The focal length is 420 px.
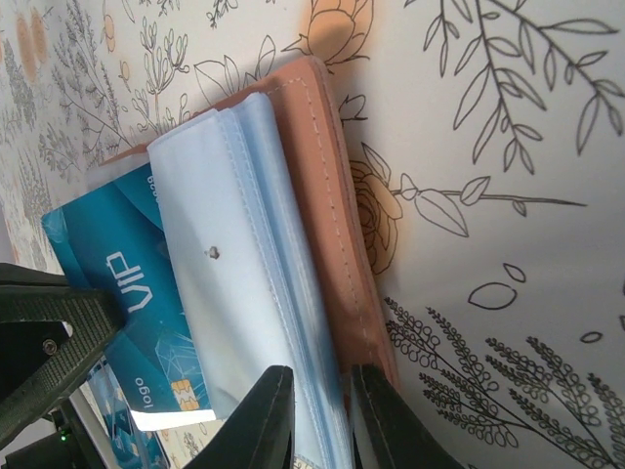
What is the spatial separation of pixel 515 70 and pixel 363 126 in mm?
30

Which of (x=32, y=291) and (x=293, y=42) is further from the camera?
(x=32, y=291)

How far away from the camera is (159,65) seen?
14.4 cm

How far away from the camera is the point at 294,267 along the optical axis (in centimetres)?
9.2

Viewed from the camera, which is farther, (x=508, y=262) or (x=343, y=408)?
(x=343, y=408)

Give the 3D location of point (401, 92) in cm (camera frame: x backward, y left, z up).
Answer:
(-7.6, -1.6, 2.6)

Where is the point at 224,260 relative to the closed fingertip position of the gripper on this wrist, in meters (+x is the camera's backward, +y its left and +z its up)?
(-0.014, 0.026, 0.028)

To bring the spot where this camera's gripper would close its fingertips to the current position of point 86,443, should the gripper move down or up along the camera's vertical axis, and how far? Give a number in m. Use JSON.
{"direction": "down", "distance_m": 0.180}

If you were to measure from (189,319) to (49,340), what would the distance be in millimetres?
65

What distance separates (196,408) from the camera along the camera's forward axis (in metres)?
0.14

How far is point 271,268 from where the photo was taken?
96 mm

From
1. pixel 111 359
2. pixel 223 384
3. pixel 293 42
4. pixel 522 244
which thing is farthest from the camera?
pixel 111 359

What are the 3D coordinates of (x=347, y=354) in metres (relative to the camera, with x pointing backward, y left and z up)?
(-0.093, -0.008, -0.027)

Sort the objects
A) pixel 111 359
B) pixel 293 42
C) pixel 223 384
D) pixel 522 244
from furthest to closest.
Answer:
pixel 111 359 > pixel 223 384 > pixel 293 42 > pixel 522 244

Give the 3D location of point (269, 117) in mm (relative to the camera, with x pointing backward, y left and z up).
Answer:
(-86, 9, 24)

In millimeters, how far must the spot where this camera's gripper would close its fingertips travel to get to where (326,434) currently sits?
13

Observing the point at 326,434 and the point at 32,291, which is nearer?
the point at 326,434

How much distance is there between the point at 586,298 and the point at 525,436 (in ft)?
0.09

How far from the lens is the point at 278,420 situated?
70 millimetres

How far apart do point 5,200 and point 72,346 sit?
1.653 feet

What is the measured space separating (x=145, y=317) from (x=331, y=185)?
0.09m

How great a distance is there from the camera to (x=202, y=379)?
140 mm

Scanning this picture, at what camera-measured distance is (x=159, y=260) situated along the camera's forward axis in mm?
138

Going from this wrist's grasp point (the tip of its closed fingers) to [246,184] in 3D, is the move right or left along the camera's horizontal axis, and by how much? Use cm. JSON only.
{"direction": "left", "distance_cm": 1.8}

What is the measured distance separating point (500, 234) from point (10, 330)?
174 millimetres

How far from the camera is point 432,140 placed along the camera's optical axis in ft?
0.24

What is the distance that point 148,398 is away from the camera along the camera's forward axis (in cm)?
14.9
